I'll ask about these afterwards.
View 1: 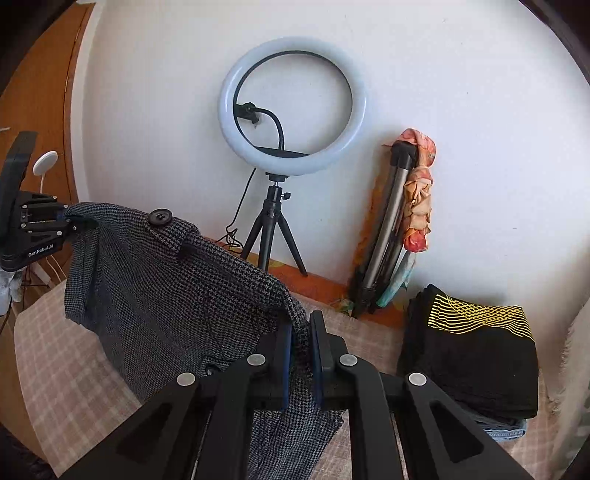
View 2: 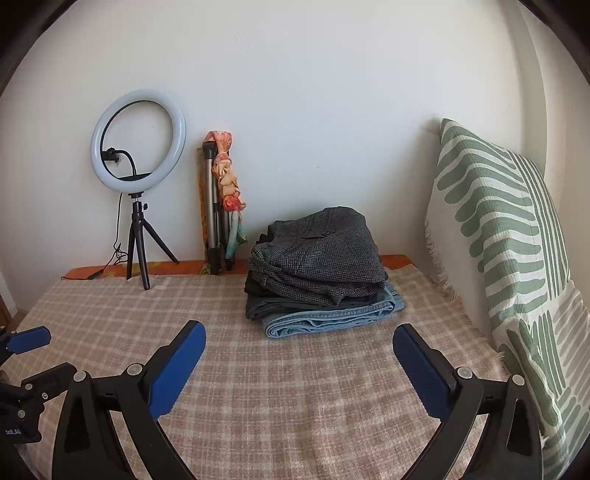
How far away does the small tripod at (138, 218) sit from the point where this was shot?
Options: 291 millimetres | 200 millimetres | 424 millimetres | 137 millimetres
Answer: 424 millimetres
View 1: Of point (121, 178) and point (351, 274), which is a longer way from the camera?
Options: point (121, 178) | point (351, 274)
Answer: point (121, 178)
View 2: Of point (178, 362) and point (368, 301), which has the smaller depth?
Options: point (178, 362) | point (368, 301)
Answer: point (178, 362)
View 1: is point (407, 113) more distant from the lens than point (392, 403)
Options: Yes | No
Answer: Yes
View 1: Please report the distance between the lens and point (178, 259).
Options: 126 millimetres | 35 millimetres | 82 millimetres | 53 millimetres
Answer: 126 millimetres
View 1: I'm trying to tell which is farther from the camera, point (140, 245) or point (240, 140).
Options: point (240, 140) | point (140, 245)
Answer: point (240, 140)
